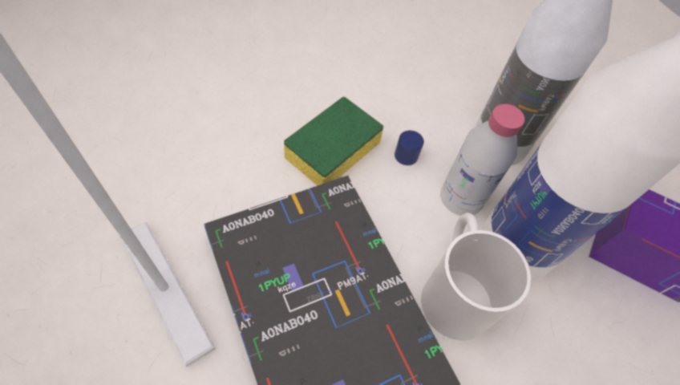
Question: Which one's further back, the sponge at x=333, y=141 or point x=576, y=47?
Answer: sponge at x=333, y=141

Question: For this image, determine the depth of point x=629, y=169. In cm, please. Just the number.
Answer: 33.3

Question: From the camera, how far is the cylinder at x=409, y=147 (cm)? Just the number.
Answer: 55.6

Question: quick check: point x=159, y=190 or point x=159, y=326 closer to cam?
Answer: point x=159, y=326

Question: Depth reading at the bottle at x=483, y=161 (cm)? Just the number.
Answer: 46.5

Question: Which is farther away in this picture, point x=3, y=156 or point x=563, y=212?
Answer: point x=3, y=156

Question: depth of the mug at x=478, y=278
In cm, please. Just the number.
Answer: 50.2

